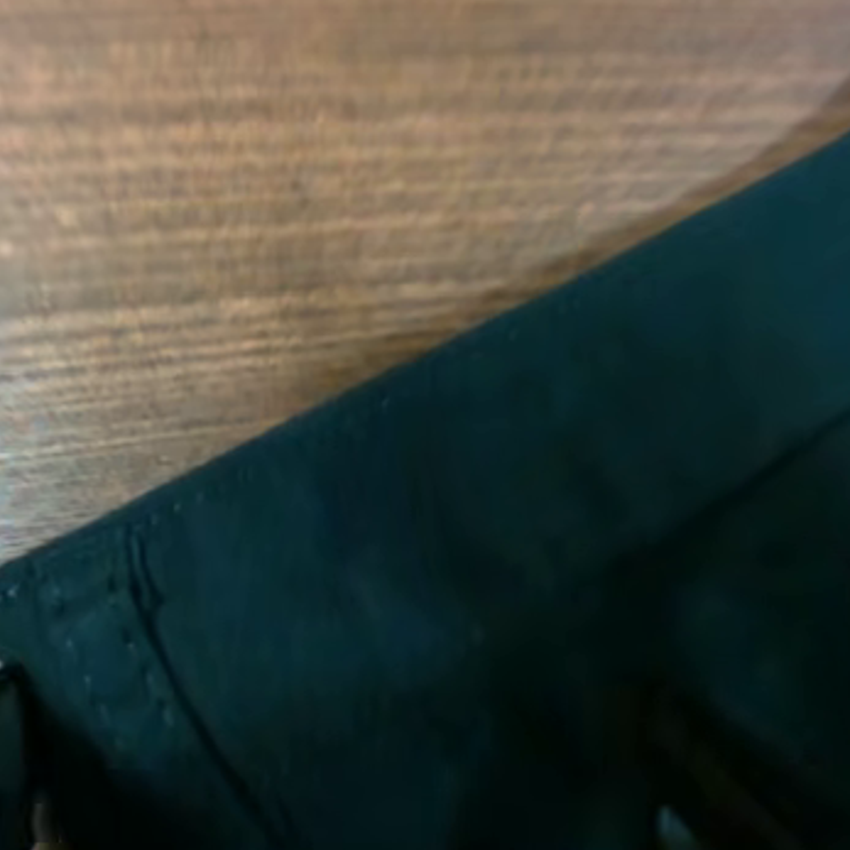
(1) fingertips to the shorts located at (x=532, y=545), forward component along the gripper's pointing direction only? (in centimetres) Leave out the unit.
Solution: 2.2
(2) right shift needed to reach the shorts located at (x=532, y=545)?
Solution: yep
